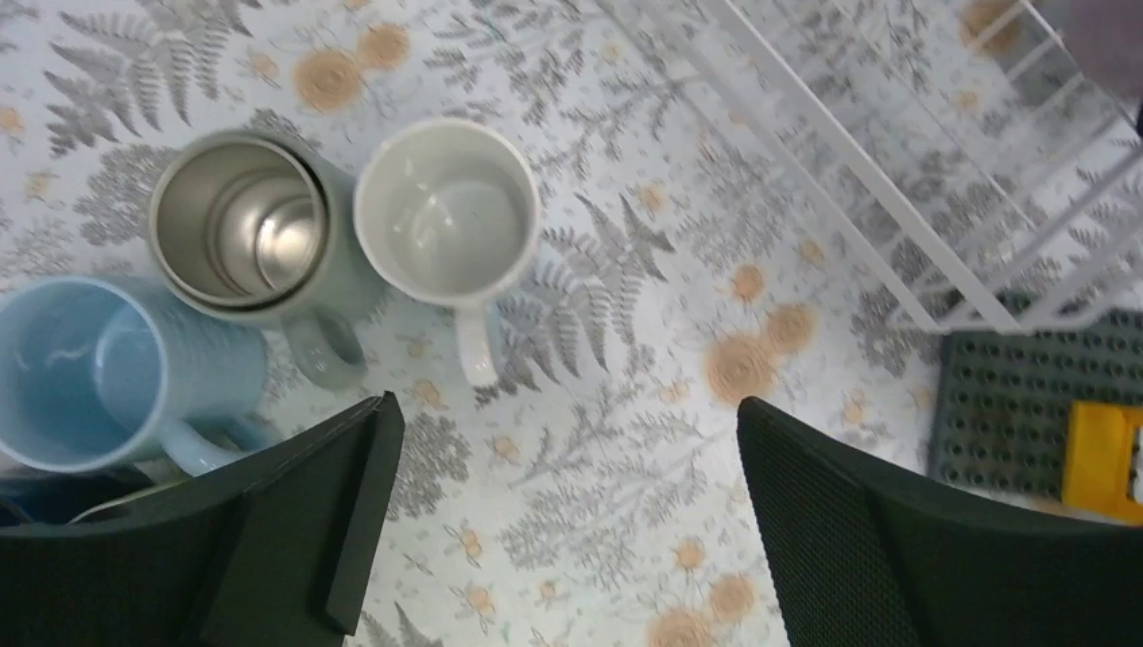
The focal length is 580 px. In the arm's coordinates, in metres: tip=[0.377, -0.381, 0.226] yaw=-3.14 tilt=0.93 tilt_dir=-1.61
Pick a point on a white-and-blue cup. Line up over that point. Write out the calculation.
White-and-blue cup: at (132, 376)
Where the gripper would land: (549, 379)
Offset right in the image ≈ -0.246 m
Offset up in the image ≈ 0.001 m
Image right, in the arm's axes = (cos(yaw), sin(yaw)) = (cos(-3.14), sin(-3.14)) = (-1.000, -0.002)
Image up, in the arm's axes = (-sin(yaw), cos(yaw)) = (0.002, -1.000)
Move = offset right * image right + offset up * image up = -0.246 * (-1.000, -0.002) + 0.001 * (0.002, -1.000) = (0.246, -0.001) m
New position = tip + move = (0.377, -0.381) + (0.246, -0.001) = (0.623, -0.382) m
Distance to move = sqrt(0.246^2 + (-0.001)^2) = 0.246 m
Lined up before the move (within 0.02 m)? 0.246 >= 0.02, so no
